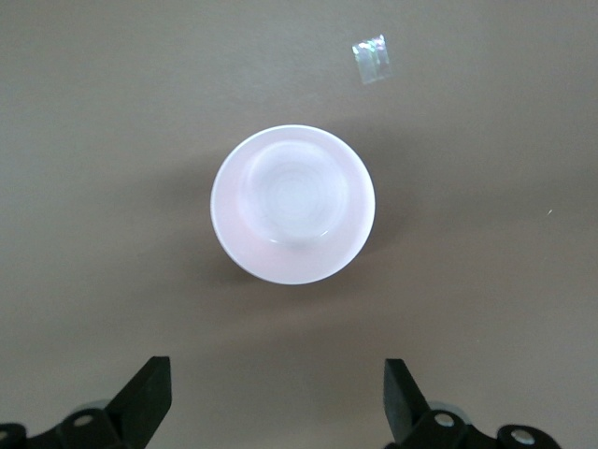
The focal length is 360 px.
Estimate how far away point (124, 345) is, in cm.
34.5
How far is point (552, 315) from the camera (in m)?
0.359
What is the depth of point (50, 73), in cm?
27.2
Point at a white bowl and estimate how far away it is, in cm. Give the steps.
Pixel: (293, 203)
Edges: (210, 204), (374, 204)
Size in pixels = 374 - 210 = 164 px
True size ≈ 12.8 cm
Depth = focal length * true size / size in pixels = 360 * 12.8 / 164 = 28.1 cm
